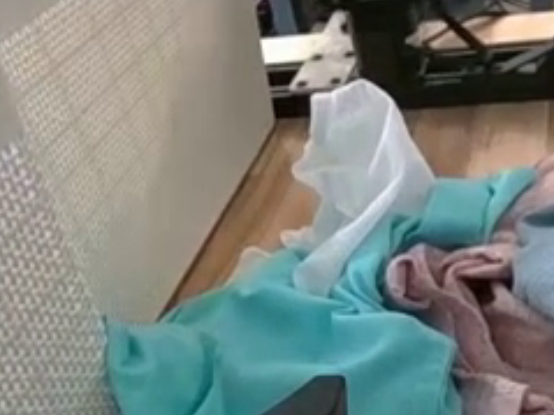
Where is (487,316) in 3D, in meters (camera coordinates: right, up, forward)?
(0.077, -0.039, 0.263)

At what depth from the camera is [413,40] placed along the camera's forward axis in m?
0.619

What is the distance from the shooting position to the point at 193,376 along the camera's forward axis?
30.7cm

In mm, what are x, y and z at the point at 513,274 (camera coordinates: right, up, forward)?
(85, -24, 259)

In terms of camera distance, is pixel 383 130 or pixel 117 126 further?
pixel 117 126

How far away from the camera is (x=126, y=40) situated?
0.437 metres

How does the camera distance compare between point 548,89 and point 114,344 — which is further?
point 548,89

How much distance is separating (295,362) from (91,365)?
78 millimetres

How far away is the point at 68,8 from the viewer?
38.9cm

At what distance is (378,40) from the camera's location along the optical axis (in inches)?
23.98

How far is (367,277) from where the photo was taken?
27.7cm

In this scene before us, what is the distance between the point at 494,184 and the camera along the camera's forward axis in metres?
0.321

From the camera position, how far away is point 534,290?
23.8cm

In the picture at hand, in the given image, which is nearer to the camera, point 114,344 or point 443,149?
point 114,344

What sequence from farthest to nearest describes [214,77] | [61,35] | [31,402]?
1. [214,77]
2. [61,35]
3. [31,402]

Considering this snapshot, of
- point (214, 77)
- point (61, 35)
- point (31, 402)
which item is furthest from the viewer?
point (214, 77)

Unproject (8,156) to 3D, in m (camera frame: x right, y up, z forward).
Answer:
(-0.083, 0.015, 0.257)

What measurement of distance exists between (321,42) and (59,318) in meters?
0.511

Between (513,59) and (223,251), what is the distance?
0.298 metres

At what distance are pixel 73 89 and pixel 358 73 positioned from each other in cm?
30.2

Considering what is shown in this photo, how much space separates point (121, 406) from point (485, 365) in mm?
145

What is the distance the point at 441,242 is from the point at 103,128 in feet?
0.657

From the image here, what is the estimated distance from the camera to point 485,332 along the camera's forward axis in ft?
0.835
